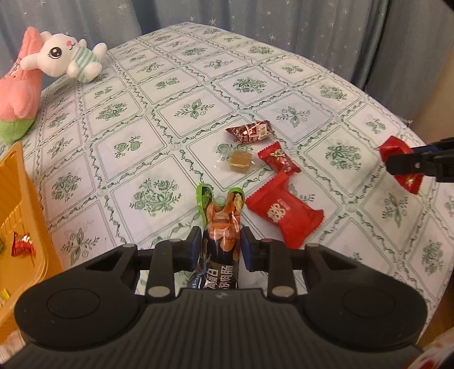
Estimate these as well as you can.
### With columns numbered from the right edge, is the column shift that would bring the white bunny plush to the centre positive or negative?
Negative.

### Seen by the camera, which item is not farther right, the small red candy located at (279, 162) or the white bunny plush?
The white bunny plush.

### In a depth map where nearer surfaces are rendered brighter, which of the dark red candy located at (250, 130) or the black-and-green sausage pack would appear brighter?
The black-and-green sausage pack.

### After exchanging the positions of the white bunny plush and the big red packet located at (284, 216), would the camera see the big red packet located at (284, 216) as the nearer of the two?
No.

